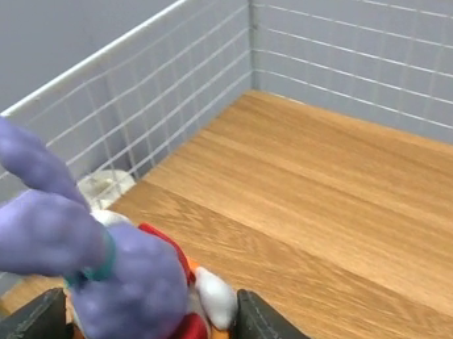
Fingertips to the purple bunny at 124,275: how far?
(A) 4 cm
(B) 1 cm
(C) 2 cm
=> (A) 4 cm
